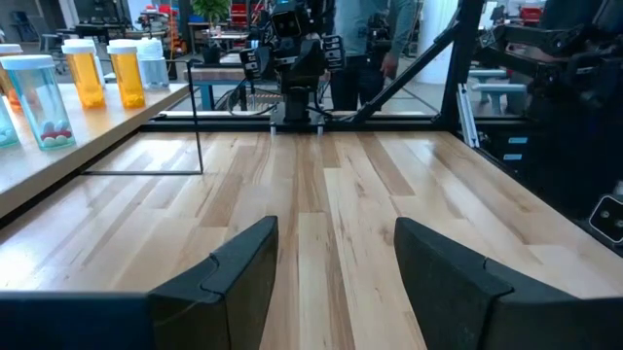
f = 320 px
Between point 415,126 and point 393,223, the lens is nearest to point 393,223.
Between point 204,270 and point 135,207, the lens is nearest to point 204,270.
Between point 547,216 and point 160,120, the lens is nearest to point 547,216.
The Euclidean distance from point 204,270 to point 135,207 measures 16.7 in.
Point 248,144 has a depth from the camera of 25.8 in.
